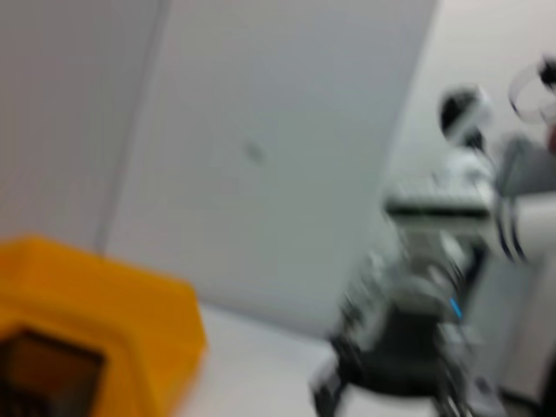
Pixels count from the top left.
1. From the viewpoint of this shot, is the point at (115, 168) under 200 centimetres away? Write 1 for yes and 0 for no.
1
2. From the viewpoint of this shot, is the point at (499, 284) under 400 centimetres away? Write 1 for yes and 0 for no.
1
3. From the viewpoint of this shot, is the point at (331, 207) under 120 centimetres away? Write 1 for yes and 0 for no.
1
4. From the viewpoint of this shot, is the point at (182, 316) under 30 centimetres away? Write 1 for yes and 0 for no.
0
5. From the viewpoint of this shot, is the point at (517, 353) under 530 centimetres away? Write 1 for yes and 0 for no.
1
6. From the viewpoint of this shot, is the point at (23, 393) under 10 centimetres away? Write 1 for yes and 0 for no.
0
